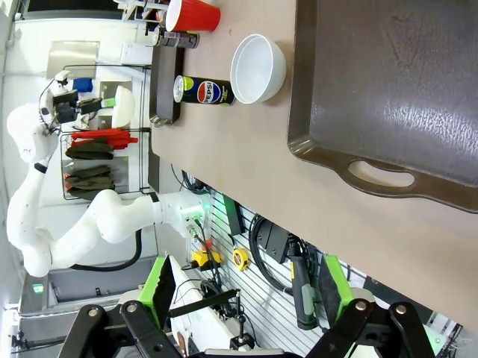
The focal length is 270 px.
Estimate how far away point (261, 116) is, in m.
0.466
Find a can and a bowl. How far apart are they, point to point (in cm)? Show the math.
Can: pixel (191, 89), depth ≈ 46.7 cm
Bowl: pixel (258, 68), depth ≈ 44.5 cm
Offset in the image plane ≈ 12.3 cm
Depth offset = 46.7 - 44.5 = 2.2 cm
Distance = √(offset in the image plane² + depth offset²) = √(12.3² + 2.2²) = 12.5 cm
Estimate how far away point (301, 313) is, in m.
0.554
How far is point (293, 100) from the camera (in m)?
0.358
